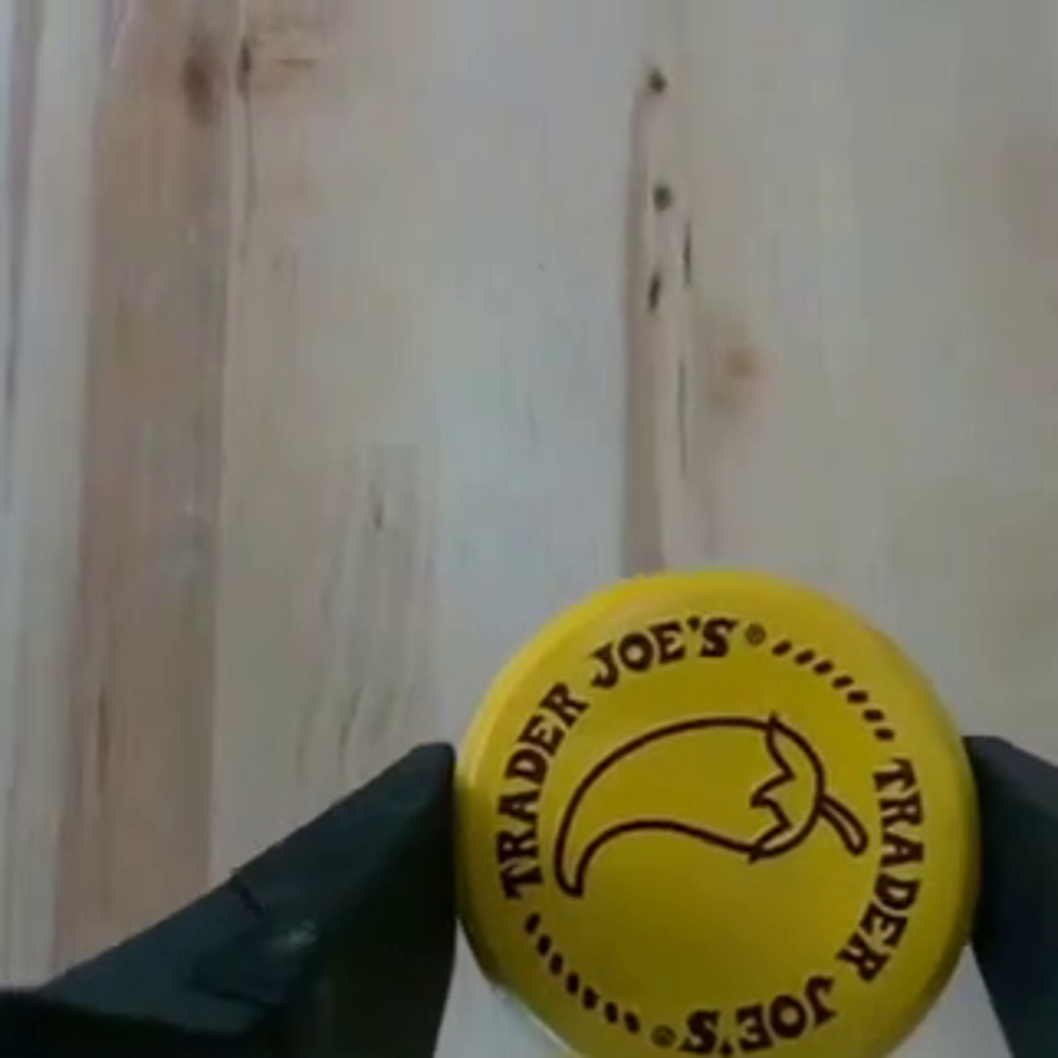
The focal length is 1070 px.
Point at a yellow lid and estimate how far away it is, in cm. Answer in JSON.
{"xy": [717, 826], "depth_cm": 9.3}
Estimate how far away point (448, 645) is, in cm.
20.8
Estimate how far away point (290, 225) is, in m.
0.224
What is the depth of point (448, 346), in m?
0.219
